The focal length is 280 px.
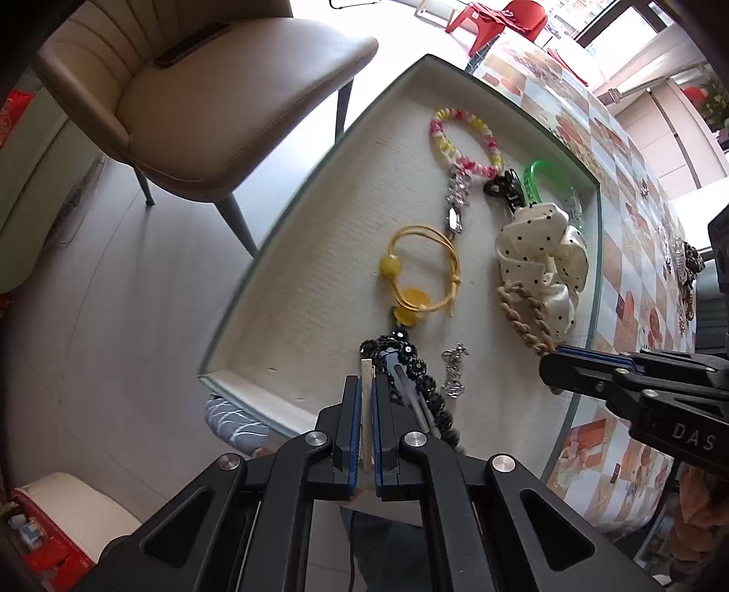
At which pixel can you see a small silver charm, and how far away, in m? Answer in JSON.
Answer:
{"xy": [454, 369], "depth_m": 0.161}

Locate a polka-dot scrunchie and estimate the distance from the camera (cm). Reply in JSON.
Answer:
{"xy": [538, 260], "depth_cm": 15.4}

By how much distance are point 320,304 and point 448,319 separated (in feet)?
0.247

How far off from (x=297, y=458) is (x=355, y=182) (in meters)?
0.155

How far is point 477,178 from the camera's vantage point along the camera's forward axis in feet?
0.600

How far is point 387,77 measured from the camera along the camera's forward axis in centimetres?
87.6

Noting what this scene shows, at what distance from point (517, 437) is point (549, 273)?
117 millimetres

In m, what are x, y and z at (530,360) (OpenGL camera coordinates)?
(0.116, -0.035, -0.175)

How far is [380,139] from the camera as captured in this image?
0.564ft

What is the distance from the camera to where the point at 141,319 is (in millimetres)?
609

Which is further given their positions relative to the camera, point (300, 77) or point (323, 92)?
point (323, 92)

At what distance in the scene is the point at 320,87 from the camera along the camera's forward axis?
32.7 cm

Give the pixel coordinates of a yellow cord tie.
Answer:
(401, 273)

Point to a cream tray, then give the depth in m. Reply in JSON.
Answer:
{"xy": [315, 273], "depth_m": 0.152}

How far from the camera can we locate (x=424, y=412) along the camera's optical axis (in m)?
0.127

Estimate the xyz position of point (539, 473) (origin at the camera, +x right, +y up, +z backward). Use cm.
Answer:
(14.1, -13.3, -17.1)

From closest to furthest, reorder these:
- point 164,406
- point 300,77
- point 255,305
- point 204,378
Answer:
point 204,378, point 255,305, point 300,77, point 164,406

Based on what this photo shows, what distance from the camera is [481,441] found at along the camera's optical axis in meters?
0.161

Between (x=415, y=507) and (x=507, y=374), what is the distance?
10.8 centimetres

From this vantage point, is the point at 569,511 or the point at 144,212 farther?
the point at 144,212

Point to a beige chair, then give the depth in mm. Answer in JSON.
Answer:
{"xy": [205, 114], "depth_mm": 269}

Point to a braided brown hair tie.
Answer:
[524,319]

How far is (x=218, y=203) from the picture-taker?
14.44 inches
